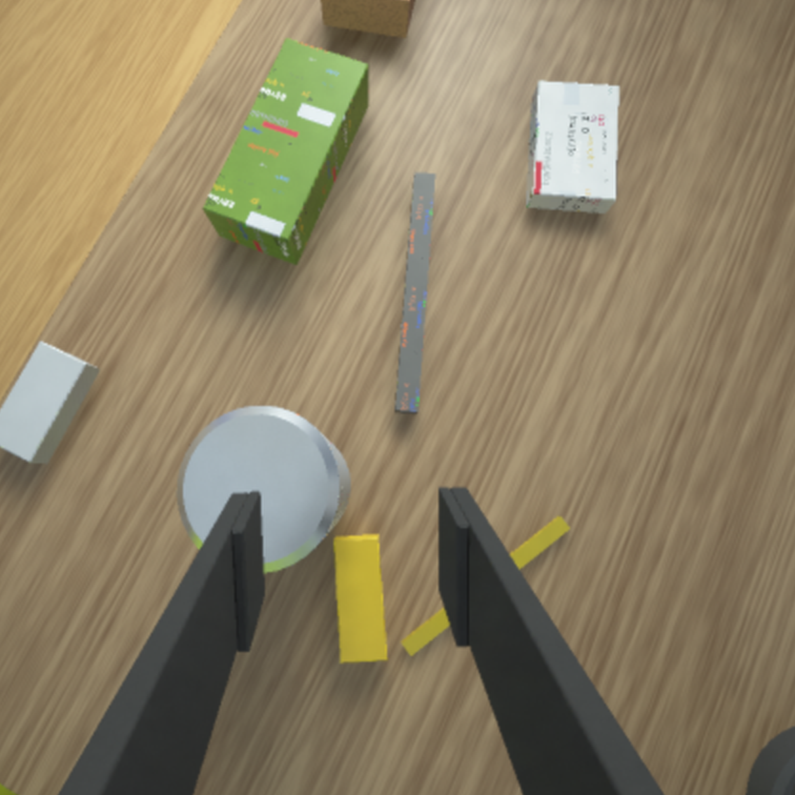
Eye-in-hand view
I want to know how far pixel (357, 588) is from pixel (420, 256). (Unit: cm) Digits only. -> 20.1
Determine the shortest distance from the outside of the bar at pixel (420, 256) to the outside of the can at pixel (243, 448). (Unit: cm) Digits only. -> 4.2
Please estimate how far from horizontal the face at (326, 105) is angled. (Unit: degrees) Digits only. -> 0
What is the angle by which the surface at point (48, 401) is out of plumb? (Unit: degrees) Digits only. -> 89
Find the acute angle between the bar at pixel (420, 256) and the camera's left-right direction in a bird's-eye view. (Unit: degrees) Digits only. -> 85
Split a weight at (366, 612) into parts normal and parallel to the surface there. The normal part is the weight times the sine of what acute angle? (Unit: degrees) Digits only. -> 90
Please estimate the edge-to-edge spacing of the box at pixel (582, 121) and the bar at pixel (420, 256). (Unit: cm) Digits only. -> 6.1
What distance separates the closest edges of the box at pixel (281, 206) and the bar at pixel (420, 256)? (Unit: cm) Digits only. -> 5.0
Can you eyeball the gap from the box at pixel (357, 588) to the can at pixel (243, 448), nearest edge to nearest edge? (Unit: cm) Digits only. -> 0.5
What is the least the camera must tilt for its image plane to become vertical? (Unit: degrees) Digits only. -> 81
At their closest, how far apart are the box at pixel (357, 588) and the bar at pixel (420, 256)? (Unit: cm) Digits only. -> 7.4
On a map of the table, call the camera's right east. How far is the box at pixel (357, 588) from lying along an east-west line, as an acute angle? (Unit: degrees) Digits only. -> 85
